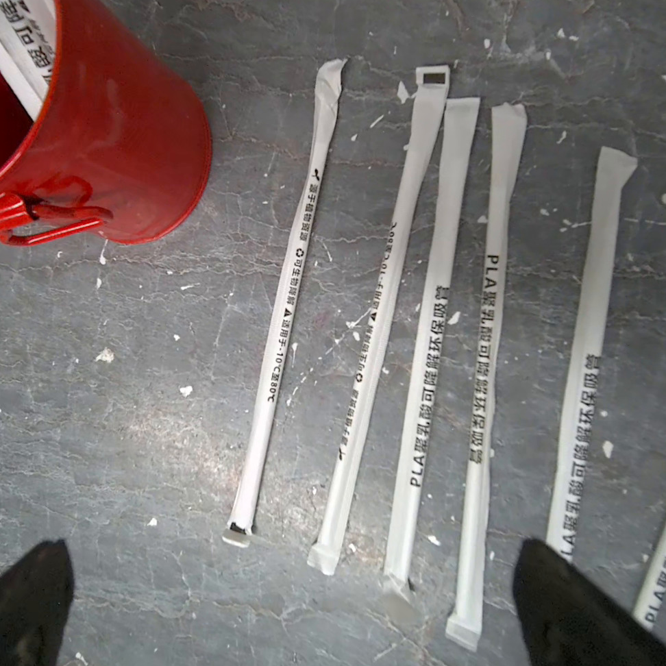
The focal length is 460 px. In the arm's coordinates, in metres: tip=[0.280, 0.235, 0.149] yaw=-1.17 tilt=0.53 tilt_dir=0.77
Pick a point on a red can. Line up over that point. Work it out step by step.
Red can: pixel (122, 123)
Spot straight below the gripper: (357, 418)
Offset right in the picture ≈ -0.080 m
Offset up in the picture ≈ 0.112 m
Picture right, in the arm's axes = (cos(yaw), sin(yaw)) = (cos(-1.17), sin(-1.17)) = (0.390, -0.921)
Picture up, in the arm's axes = (-sin(yaw), cos(yaw)) = (0.921, 0.390)
Move = offset right × picture right + offset up × picture up = -0.080 × (0.390, -0.921) + 0.112 × (0.921, 0.390) = (0.072, 0.117) m
Goal = tip + move = (0.280, 0.235) + (0.072, 0.117) = (0.352, 0.352) m
Length of the move = √(0.072² + 0.117²) = 0.137 m
Lined up to begin with (within 0.02 m)? 0.137 ≥ 0.02, so no
